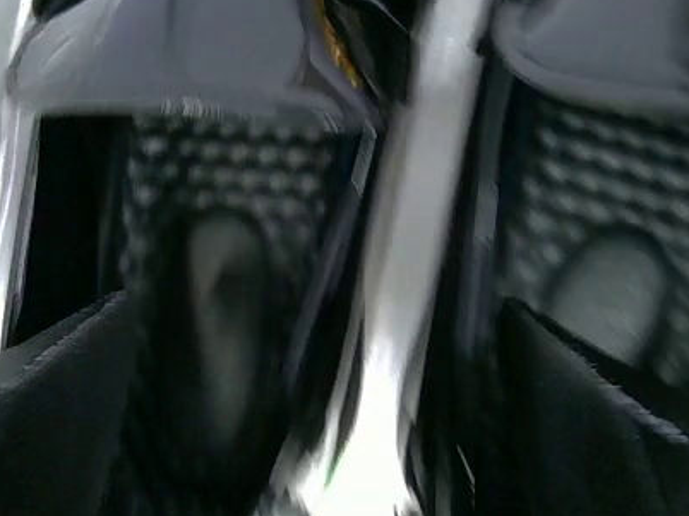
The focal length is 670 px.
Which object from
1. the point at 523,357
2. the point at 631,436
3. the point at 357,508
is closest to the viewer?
the point at 631,436

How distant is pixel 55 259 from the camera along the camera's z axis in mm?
138

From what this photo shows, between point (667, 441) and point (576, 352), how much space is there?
0.118 ft

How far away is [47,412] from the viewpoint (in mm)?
102

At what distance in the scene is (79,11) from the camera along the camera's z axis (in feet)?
0.37

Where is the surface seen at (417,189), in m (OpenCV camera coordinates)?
(0.021, -0.020, 0.191)

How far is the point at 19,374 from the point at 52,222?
4.7 cm

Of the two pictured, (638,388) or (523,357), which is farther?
(523,357)

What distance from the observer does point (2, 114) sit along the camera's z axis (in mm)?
204

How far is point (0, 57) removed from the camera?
0.20 meters

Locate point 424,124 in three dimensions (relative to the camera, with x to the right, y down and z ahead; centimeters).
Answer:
(2.2, -3.8, 18.8)

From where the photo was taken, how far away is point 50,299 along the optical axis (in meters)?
0.14

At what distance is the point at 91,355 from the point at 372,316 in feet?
0.31

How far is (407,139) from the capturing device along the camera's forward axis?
0.19m

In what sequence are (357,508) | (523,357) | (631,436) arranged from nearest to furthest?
(631,436) → (523,357) → (357,508)

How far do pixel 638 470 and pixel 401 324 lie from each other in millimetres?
116

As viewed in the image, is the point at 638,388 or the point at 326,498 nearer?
the point at 638,388

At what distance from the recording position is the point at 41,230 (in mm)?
133

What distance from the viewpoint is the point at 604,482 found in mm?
96

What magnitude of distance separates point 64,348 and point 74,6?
0.06 metres

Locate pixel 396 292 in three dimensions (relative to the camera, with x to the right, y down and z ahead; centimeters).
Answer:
(1.5, 1.0, 19.8)

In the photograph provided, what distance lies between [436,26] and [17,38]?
0.12 meters
